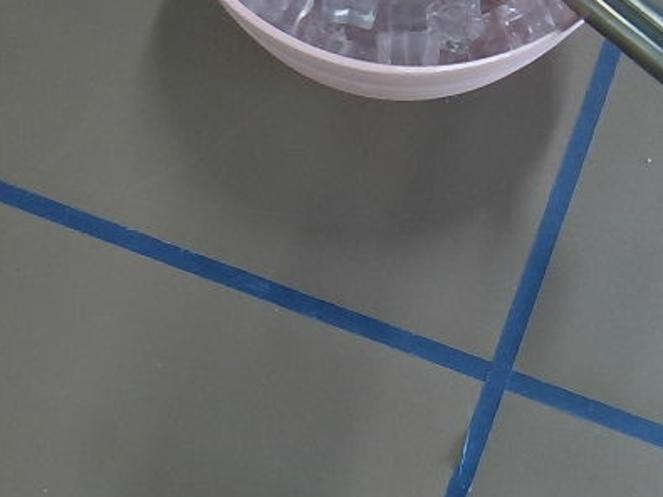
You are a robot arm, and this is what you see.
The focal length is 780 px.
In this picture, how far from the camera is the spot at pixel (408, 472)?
0.351m.

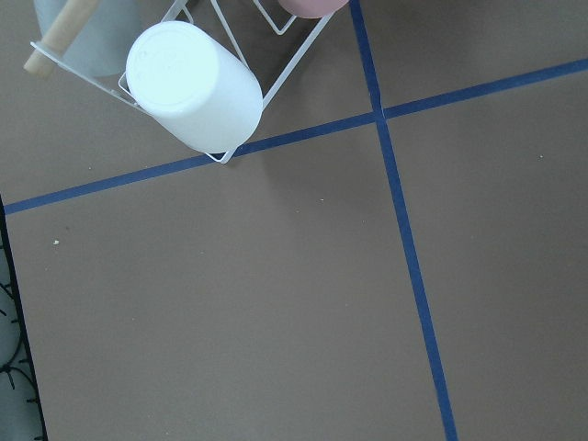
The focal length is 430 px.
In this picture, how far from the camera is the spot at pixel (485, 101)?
0.378m.

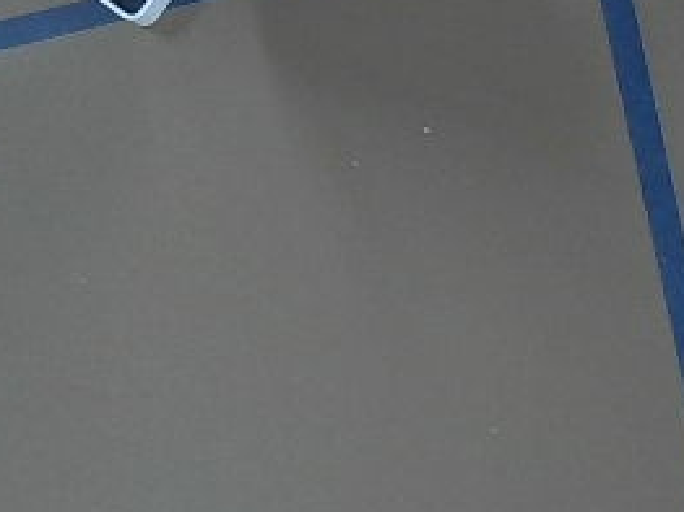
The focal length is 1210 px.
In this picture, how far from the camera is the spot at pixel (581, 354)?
0.389m.

